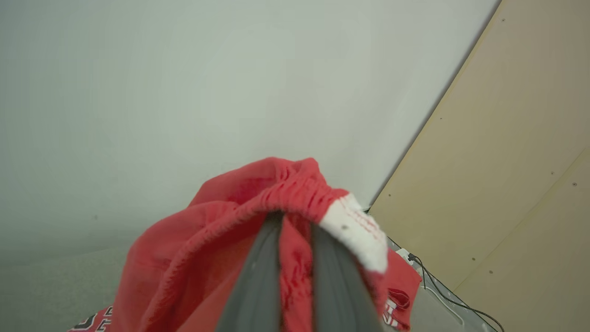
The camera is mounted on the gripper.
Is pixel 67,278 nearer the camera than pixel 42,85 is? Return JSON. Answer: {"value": true}
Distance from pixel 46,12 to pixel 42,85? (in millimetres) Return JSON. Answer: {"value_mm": 90}
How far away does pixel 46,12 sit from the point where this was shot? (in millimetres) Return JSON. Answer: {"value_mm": 245}
